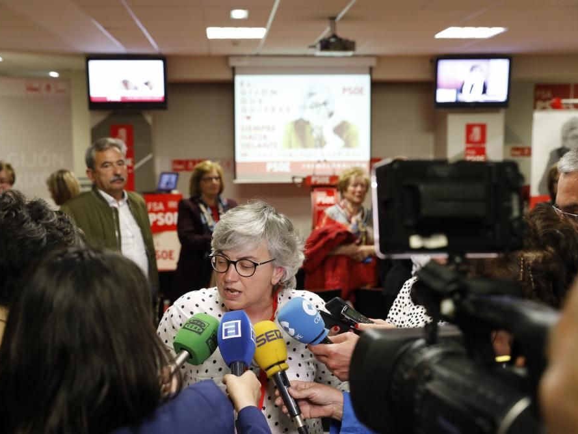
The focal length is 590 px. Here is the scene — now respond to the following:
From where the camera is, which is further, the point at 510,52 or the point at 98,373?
the point at 510,52

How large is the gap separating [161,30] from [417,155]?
3.91m

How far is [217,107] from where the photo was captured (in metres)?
8.02

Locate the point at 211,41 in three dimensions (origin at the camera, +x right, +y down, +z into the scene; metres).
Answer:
(-0.84, -1.89, 6.37)

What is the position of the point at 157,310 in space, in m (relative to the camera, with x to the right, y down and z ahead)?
(-0.87, 0.62, 3.89)

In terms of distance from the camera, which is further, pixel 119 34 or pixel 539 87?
pixel 539 87

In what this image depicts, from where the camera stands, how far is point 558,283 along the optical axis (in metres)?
1.34

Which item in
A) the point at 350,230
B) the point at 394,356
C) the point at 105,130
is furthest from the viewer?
the point at 105,130

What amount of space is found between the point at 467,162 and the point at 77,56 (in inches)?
275

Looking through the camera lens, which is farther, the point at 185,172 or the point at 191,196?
the point at 185,172

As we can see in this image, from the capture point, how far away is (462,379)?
0.70m

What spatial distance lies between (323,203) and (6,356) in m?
5.19

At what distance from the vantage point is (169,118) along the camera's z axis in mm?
7944

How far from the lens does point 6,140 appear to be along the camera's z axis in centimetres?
756

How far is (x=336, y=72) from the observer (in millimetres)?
7442

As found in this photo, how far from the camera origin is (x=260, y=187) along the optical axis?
802cm

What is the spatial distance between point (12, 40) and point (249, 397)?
5842 millimetres

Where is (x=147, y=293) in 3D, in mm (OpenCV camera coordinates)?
(-267, 144, 1114)

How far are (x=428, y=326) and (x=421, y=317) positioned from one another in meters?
1.14

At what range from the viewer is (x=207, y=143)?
8.07 metres

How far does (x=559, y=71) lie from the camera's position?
7627mm

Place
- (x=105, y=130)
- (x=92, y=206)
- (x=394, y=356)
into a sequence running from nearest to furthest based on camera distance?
(x=394, y=356) < (x=92, y=206) < (x=105, y=130)

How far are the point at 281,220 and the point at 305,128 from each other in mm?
5605
